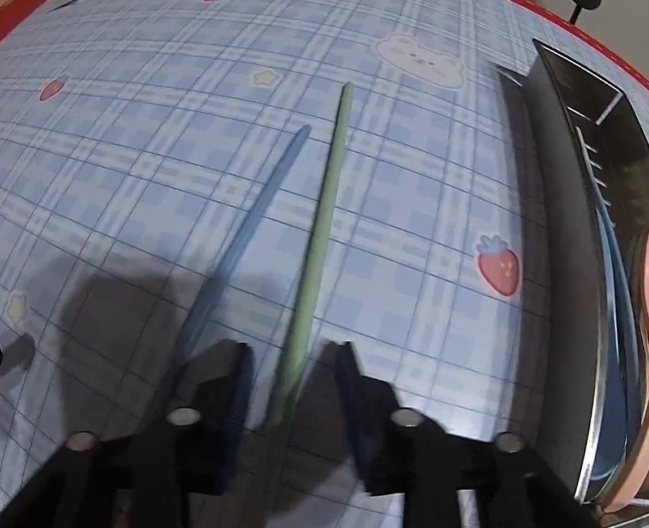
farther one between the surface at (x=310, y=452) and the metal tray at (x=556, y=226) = metal tray at (x=556, y=226)
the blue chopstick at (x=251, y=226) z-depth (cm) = 15
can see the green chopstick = YES.
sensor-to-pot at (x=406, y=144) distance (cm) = Pot not found.
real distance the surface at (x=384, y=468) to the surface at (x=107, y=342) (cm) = 12
